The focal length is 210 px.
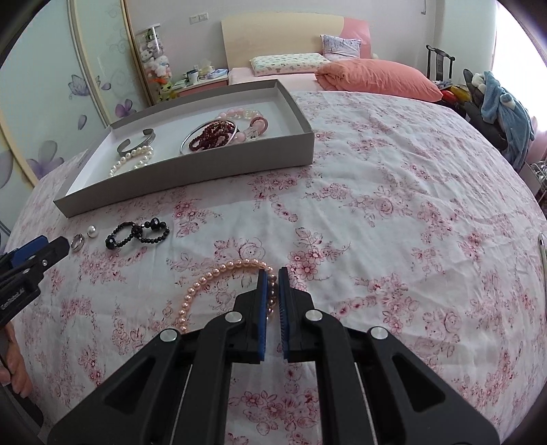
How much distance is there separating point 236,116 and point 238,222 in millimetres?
174

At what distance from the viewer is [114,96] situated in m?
1.072

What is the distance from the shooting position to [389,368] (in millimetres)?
43

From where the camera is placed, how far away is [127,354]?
97 millimetres

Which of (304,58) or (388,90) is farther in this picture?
(304,58)

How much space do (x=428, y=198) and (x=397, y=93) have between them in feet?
3.583

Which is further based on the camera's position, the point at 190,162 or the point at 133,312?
the point at 190,162

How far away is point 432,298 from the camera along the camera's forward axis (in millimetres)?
106

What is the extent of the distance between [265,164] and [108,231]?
171 mm

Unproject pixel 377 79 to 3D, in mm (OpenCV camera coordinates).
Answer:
(546, -743, 809)

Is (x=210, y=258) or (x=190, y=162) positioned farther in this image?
(x=190, y=162)

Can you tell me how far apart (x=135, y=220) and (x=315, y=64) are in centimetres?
178.2

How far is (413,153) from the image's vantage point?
202 millimetres

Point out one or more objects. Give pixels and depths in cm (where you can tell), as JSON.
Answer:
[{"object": "pink flowered cloth", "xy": [376, 212], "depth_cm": 15.5}, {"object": "pinkish pearl bracelet", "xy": [212, 284]}]

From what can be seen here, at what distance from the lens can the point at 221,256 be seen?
0.466ft

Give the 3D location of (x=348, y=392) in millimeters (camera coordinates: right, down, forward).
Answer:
(19, 43, 38)

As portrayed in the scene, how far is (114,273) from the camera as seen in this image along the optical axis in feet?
0.447

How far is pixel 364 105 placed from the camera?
0.941ft
